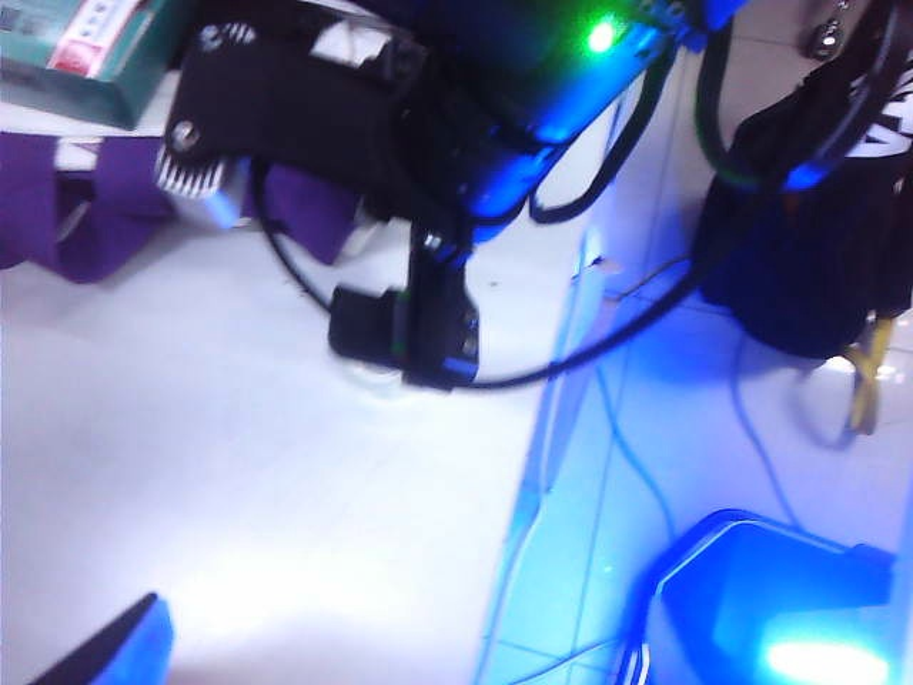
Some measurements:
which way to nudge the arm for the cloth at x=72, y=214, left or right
left
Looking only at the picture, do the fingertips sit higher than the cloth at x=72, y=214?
no
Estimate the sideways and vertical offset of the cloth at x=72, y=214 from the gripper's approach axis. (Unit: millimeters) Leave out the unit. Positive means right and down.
(-209, 31)
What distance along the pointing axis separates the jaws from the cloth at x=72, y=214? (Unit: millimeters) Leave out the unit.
278
